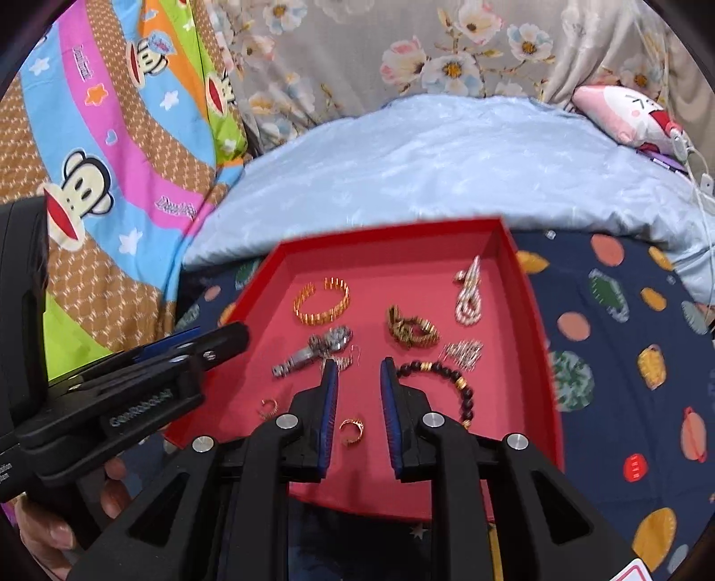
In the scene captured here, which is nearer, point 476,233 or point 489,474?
point 489,474

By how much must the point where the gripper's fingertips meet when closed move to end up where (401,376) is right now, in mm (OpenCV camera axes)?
(30, 18, 67)

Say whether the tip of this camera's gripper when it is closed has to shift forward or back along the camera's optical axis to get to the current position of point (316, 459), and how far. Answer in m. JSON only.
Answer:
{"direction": "back", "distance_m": 0.063}

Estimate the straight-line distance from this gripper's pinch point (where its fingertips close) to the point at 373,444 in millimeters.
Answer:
69

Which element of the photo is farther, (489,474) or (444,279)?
(444,279)

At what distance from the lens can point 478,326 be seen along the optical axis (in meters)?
0.209

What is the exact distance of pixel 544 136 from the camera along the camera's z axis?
0.464 meters

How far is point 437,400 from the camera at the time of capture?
176mm

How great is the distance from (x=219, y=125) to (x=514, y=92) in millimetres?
1049

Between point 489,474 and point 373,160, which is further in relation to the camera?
point 373,160

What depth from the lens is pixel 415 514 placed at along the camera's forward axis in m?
0.124

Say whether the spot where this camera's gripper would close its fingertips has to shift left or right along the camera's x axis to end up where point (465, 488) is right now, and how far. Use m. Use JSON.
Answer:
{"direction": "right", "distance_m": 0.024}

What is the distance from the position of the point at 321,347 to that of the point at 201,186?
0.566 meters

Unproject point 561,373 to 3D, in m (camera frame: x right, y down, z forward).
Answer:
(0.146, 0.052, 0.156)

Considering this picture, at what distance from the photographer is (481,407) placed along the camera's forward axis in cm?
16.1

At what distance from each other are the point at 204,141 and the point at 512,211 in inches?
30.41

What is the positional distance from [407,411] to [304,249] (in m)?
0.253

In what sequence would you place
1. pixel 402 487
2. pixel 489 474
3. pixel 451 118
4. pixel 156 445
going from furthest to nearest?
pixel 451 118 → pixel 156 445 → pixel 402 487 → pixel 489 474

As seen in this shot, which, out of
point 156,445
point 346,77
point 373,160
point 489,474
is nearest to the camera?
point 489,474

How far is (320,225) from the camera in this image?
335mm

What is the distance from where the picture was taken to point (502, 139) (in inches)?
18.55

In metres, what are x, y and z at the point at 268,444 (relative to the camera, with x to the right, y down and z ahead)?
(-0.025, 0.040, 0.066)

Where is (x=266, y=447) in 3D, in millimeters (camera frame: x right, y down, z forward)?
(-25, 40, 65)

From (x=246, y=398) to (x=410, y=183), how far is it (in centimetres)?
34.2

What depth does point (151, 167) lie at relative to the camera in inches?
18.64

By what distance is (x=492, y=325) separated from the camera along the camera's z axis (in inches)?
8.07

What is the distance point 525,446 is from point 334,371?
3.11 inches
